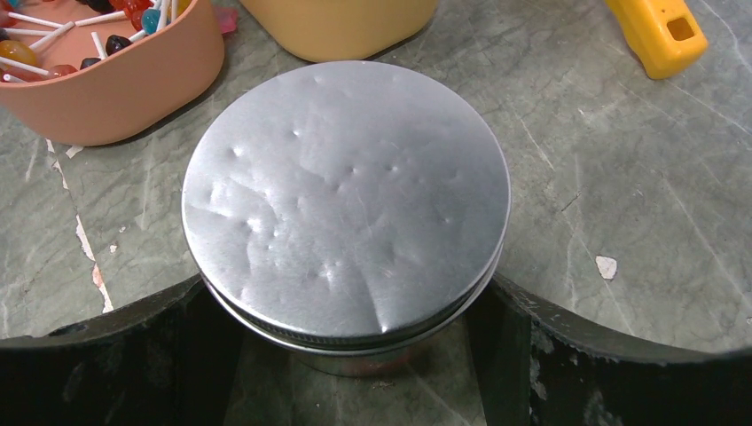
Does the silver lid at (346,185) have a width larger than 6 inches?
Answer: nope
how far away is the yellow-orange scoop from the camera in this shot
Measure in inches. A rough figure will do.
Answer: 7
